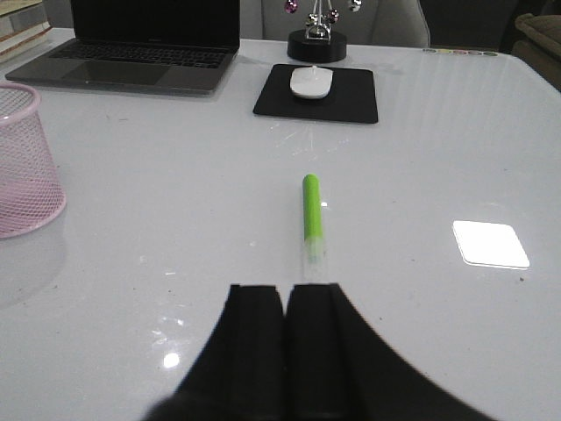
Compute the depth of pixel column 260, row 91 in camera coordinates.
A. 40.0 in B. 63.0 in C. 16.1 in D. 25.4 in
D. 25.4 in
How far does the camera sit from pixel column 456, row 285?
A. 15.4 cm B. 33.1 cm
B. 33.1 cm
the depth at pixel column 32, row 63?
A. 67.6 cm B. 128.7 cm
A. 67.6 cm
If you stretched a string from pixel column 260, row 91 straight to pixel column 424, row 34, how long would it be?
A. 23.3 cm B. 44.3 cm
B. 44.3 cm
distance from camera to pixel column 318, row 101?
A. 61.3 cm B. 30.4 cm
A. 61.3 cm
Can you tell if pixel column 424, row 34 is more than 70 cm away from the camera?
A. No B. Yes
B. Yes
